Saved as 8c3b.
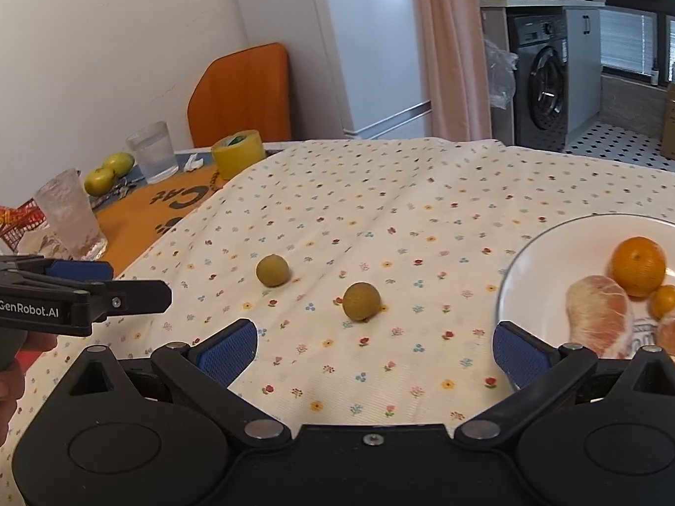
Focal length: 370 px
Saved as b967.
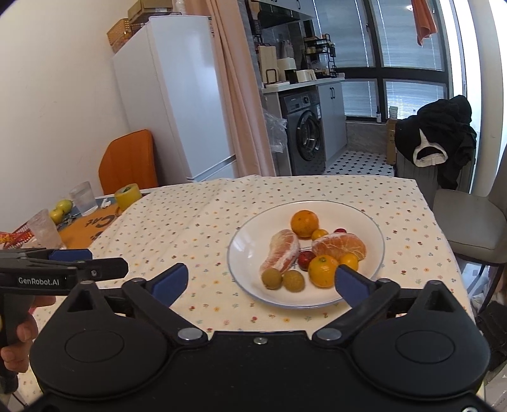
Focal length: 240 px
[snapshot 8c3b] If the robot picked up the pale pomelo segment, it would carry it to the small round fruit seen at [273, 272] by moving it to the left in the frame.
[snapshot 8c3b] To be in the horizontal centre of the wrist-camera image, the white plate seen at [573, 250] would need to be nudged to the left.
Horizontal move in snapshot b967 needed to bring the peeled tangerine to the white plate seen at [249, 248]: left.
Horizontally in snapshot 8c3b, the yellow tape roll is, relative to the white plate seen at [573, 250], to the left.
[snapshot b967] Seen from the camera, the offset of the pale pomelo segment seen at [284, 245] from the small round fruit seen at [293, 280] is 0.01 meters left, 0.03 meters up and 0.05 meters forward.
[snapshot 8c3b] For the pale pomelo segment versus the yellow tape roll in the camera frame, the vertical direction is down.
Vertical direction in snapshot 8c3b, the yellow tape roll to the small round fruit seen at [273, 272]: down.
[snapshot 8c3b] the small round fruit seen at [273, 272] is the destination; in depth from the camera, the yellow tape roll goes closer
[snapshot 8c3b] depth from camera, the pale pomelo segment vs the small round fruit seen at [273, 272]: closer
